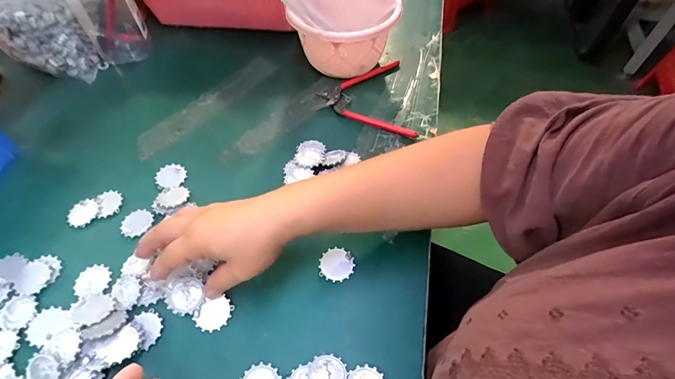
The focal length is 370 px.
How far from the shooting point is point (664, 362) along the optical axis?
15.7 centimetres

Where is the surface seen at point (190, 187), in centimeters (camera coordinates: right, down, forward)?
(-16.8, -0.2, 41.6)

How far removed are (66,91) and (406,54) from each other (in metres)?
0.494

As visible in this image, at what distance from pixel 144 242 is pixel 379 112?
1.021 ft

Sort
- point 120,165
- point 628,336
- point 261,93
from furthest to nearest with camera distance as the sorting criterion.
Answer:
point 261,93 → point 120,165 → point 628,336

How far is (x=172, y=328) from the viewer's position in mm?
324

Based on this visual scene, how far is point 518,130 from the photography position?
0.975 feet

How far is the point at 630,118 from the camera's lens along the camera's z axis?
8.83 inches

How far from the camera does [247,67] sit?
0.540 m

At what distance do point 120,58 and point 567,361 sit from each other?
0.650 metres

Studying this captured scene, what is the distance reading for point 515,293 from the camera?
235 mm

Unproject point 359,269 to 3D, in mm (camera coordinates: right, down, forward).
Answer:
(21, 78, 354)

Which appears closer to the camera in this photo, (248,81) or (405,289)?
(405,289)

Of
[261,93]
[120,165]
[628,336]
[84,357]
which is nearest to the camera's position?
[628,336]

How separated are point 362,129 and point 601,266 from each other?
313 mm

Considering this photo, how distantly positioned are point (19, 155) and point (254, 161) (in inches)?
11.44

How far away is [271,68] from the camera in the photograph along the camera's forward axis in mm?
529

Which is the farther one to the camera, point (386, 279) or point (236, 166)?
point (236, 166)

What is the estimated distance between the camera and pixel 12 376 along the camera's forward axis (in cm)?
30.2

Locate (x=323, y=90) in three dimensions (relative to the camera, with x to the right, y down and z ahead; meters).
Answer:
(-0.019, -0.137, 0.505)

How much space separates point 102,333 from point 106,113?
312 mm

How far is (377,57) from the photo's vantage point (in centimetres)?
50.1

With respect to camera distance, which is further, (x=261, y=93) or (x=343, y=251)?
(x=261, y=93)
